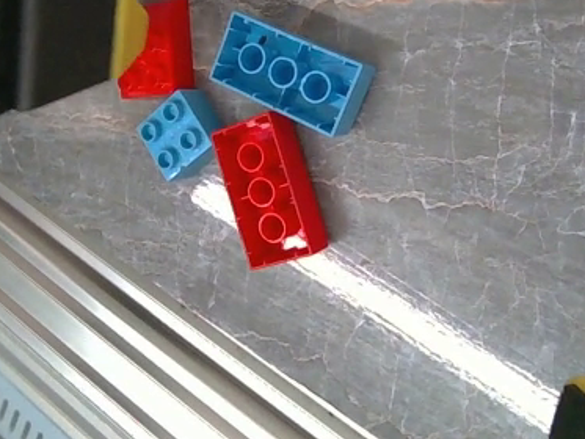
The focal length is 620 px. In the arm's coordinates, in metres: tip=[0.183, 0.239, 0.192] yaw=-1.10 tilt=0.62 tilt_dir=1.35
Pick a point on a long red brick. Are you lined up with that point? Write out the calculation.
Long red brick: at (270, 187)
Going straight down, the gripper lands at: (469, 232)
Error right in the image ≈ -0.083 m
Error up in the image ≈ 0.016 m
Image right, in the arm's axes = (cos(yaw), sin(yaw)) = (cos(-1.10), sin(-1.10)) = (0.454, -0.891)
Image up, in the arm's axes = (-sin(yaw), cos(yaw)) = (0.891, 0.454)
Move = error right × image right + error up × image up = -0.083 × (0.454, -0.891) + 0.016 × (0.891, 0.454) = (-0.023, 0.081) m
Target = tip + move = (0.183, 0.239) + (-0.023, 0.081) = (0.160, 0.320) m
Distance to move = √((-0.023)² + 0.081²) = 0.084 m
Lined up (within 0.02 m)? 0.084 ≥ 0.02, so no
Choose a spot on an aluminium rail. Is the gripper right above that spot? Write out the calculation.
Aluminium rail: at (218, 383)
Going straight down, the gripper lands at: (469, 232)
Error right in the image ≈ -0.122 m
Error up in the image ≈ -0.088 m
Image right, in the arm's axes = (cos(yaw), sin(yaw)) = (cos(-1.10), sin(-1.10)) = (0.454, -0.891)
Image up, in the arm's axes = (-sin(yaw), cos(yaw)) = (0.891, 0.454)
Move = error right × image right + error up × image up = -0.122 × (0.454, -0.891) + (-0.088) × (0.891, 0.454) = (-0.134, 0.069) m
Target = tip + move = (0.183, 0.239) + (-0.134, 0.069) = (0.049, 0.308) m
Distance to move = √((-0.134)² + 0.069²) = 0.151 m
Lined up (within 0.02 m)? 0.151 ≥ 0.02, so no
